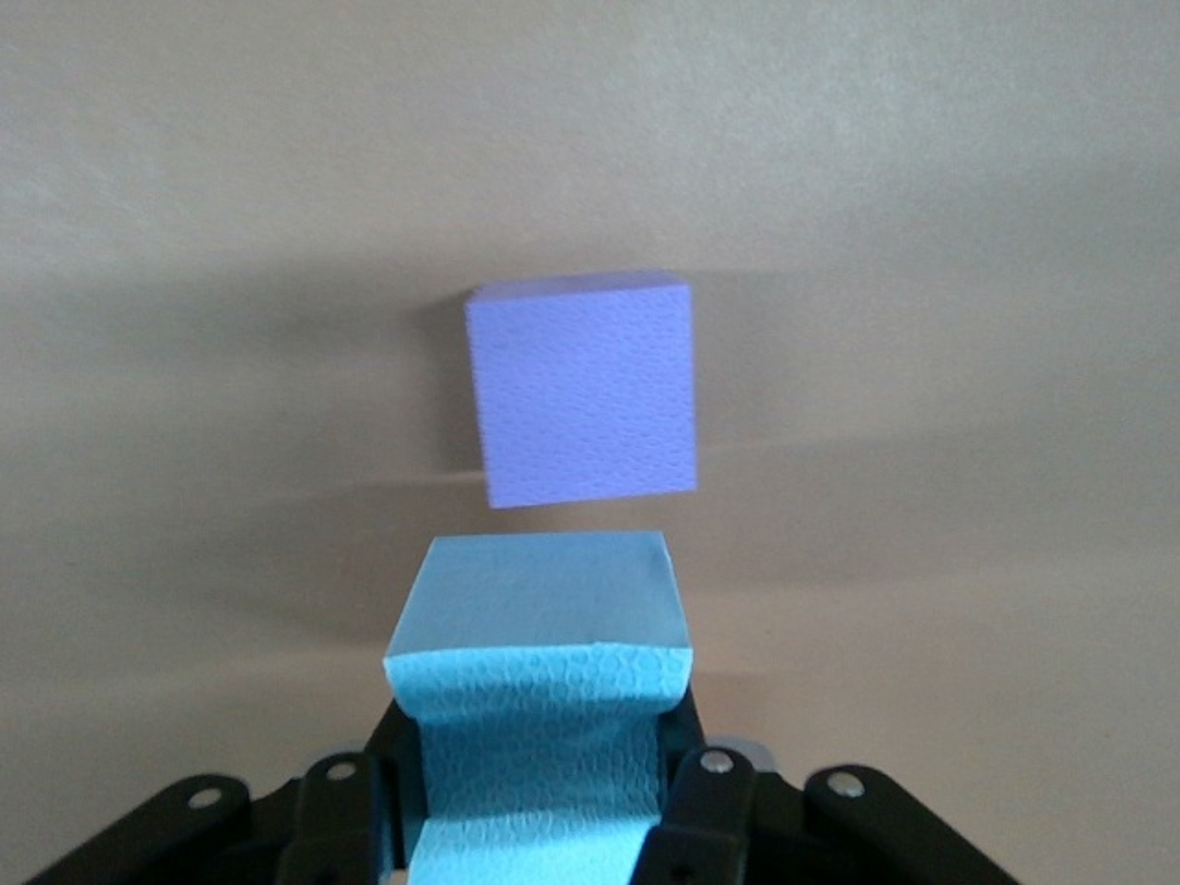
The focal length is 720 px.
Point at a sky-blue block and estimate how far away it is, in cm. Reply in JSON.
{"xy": [539, 655], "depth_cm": 13.4}
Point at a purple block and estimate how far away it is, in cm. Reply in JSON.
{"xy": [579, 358], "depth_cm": 19.0}
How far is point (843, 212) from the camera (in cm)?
24.1
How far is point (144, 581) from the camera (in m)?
0.27
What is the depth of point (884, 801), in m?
0.10
